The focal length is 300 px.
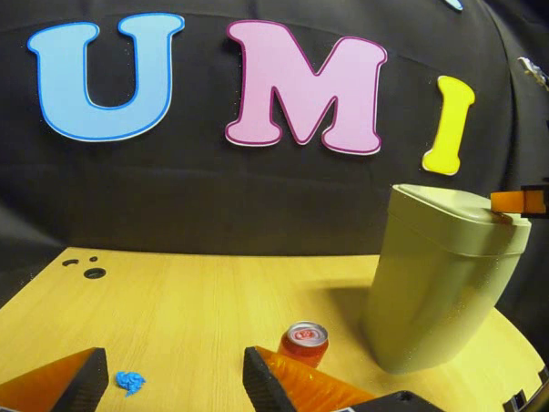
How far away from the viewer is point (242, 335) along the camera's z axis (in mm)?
446

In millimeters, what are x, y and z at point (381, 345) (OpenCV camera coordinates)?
(193, 237, 402)

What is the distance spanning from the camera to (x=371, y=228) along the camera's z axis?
718 millimetres

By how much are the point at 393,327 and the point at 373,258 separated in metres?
0.448

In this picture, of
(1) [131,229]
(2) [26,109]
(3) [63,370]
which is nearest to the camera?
(3) [63,370]

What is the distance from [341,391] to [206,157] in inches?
21.50

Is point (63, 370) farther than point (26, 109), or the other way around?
point (26, 109)

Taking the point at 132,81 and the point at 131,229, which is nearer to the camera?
the point at 132,81

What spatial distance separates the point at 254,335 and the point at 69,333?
0.316 metres

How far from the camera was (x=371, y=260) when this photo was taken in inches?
31.66

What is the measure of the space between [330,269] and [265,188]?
0.960 ft

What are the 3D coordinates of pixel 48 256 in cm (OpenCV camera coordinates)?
(-58.3, 15.1, 58.5)

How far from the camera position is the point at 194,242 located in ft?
2.168

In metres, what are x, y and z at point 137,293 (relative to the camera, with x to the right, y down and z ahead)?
(-0.261, 0.200, 0.504)

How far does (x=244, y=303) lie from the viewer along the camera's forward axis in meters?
0.542

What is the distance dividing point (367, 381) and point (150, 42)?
77.3 centimetres

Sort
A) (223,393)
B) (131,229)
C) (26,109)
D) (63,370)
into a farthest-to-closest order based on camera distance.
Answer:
(131,229), (26,109), (223,393), (63,370)

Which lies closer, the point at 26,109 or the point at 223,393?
the point at 223,393

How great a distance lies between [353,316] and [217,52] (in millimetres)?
643

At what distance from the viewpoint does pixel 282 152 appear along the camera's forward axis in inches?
23.90

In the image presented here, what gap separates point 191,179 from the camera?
0.592 metres

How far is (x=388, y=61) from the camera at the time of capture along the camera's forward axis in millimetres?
579

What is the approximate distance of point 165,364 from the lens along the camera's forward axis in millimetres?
344
